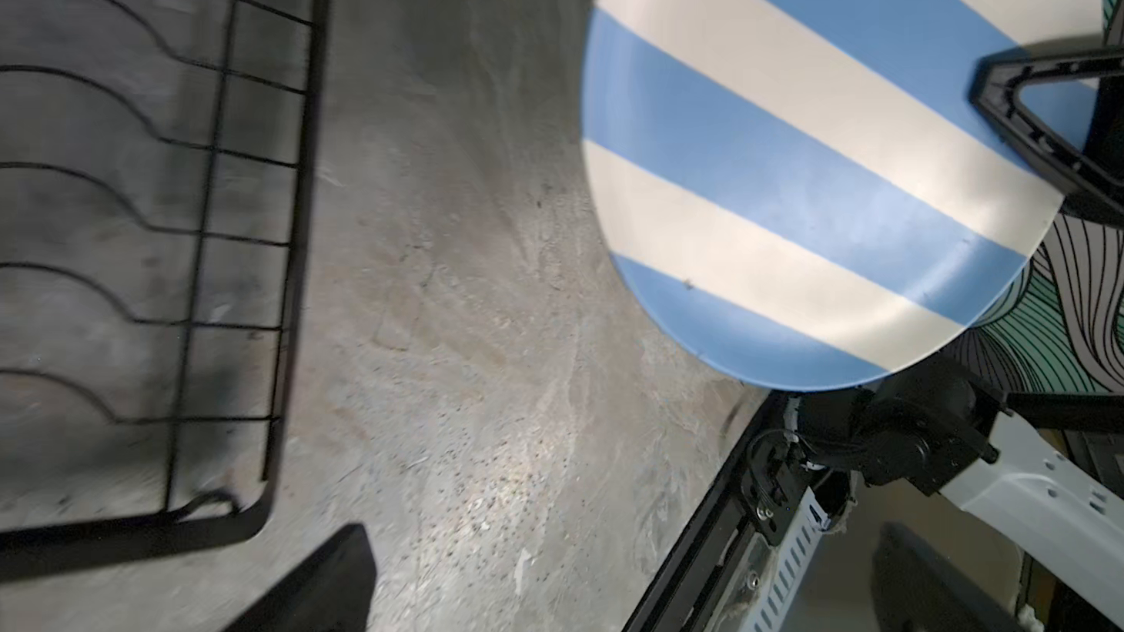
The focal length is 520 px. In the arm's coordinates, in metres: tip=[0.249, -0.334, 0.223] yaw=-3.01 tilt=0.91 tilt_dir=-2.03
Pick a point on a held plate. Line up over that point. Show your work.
Held plate: pixel (814, 94)
Going straight down, the gripper lands at: (364, 448)
Error right in the image: about 0.093 m
Error up in the image: about 0.121 m
Image right, in the arm's axes = (cos(yaw), sin(yaw)) = (cos(-3.01), sin(-3.01)) = (-0.991, -0.131)
Image up, in the arm's axes = (-sin(yaw), cos(yaw)) = (0.131, -0.991)
Move = error right * image right + error up * image up = 0.093 * (-0.991, -0.131) + 0.121 * (0.131, -0.991) = (-0.076, -0.132) m
Target = tip + move = (0.249, -0.334) + (-0.076, -0.132) = (0.173, -0.466) m
Distance to move = sqrt((-0.076)^2 + (-0.132)^2) = 0.152 m
Lined up before moving (within 0.02 m)? 0.152 >= 0.02, so no
